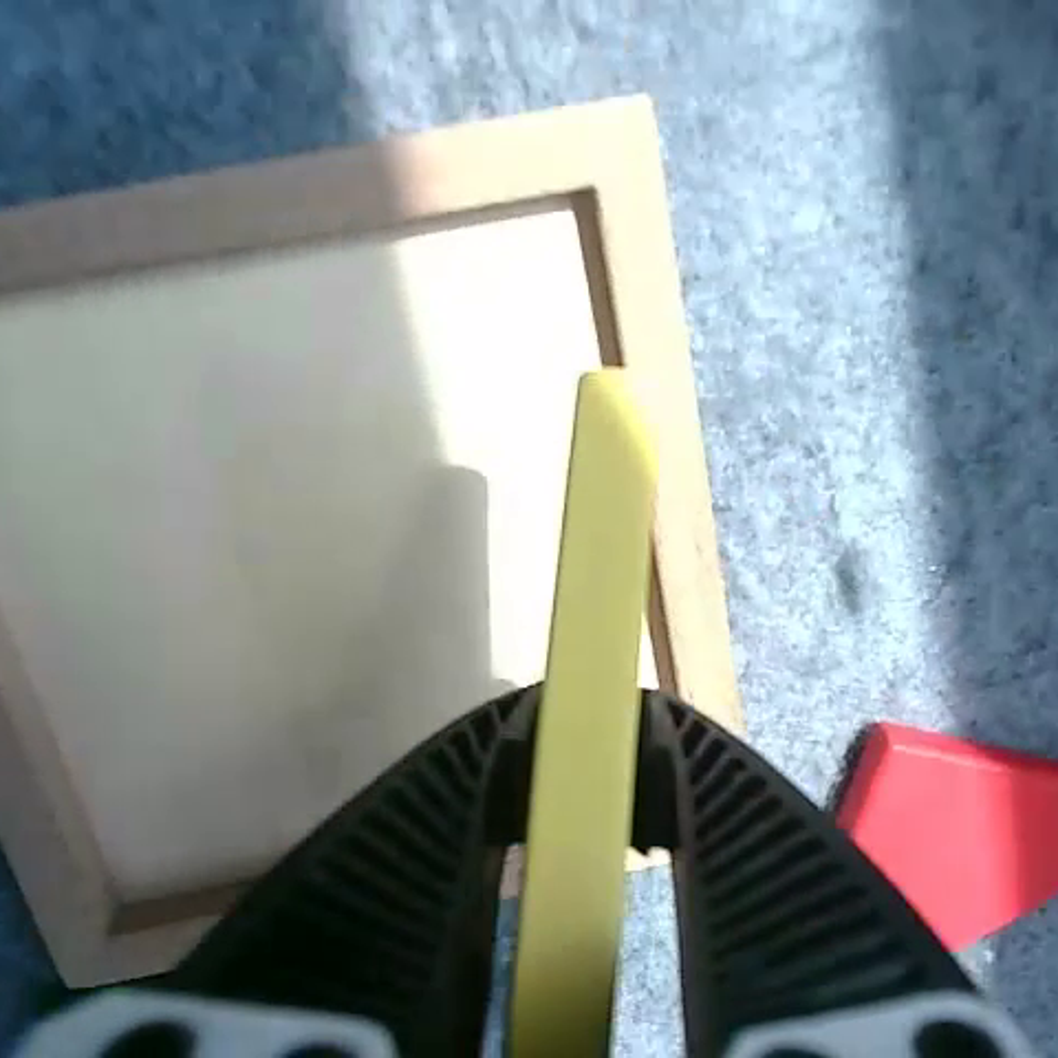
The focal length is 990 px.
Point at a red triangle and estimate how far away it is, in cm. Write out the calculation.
Position in the image: (984, 832)
Edges: (994, 929), (1033, 757)
Apparent size = sqrt((1033 - 994)**2 + (929 - 757)**2) = 176 px
Actual size ~ 3.5 cm
Depth = focal length * actual size / apparent size = 990 * 3.5 / 176 = 19.7 cm
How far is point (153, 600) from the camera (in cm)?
15.5
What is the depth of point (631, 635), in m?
0.101
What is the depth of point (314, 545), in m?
0.156
